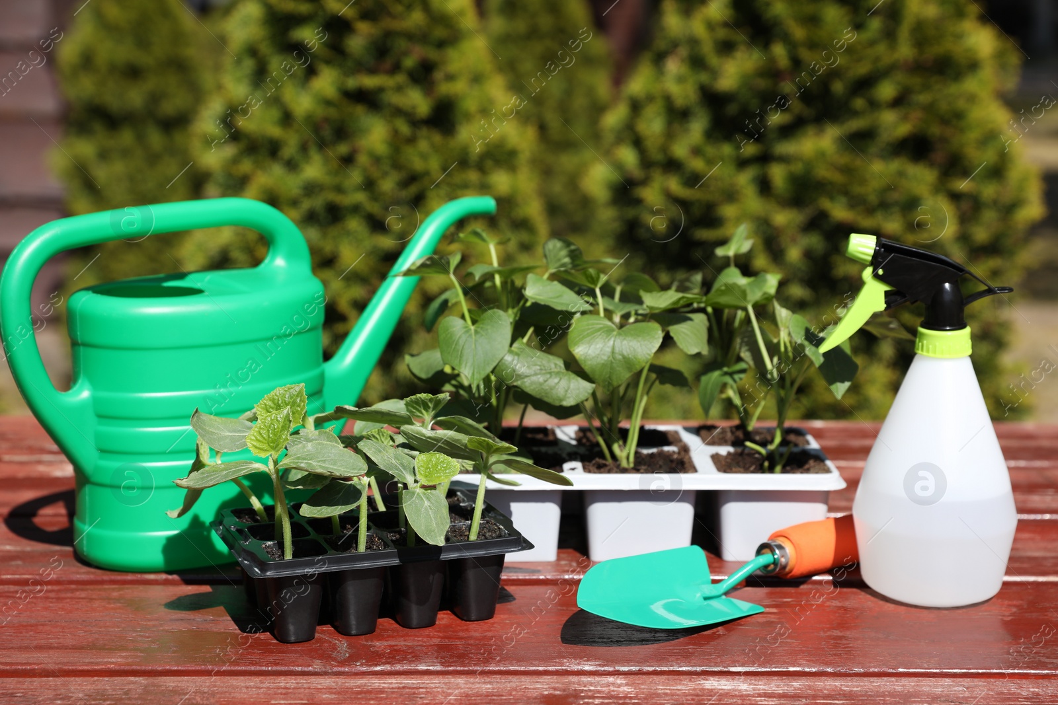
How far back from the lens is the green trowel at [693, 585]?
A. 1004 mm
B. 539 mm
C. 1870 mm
A
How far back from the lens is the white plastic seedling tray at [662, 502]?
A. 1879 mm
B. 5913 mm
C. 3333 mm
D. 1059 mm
D
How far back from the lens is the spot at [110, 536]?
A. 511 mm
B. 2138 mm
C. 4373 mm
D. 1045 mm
D
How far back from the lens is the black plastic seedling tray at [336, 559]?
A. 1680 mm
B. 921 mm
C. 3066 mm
B
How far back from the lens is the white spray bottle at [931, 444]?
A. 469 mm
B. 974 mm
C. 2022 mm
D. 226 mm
B
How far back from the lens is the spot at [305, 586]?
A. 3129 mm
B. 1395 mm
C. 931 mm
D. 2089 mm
C
